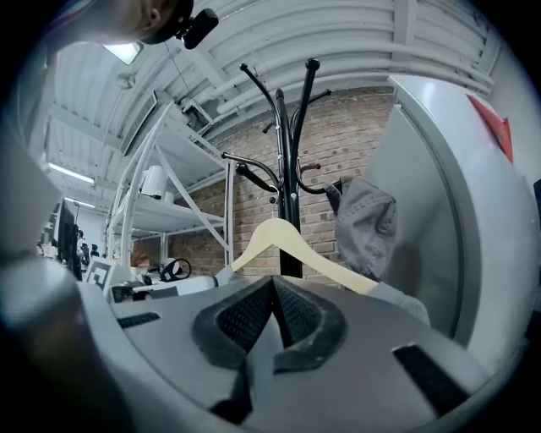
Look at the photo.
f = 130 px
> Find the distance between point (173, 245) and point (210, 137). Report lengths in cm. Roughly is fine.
137cm
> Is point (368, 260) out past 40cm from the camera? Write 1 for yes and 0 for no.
0
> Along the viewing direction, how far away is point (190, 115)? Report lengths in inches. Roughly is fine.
43in
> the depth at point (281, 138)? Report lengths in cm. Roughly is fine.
30cm
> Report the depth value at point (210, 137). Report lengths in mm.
1366mm
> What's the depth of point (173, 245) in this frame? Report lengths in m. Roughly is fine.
1.24m
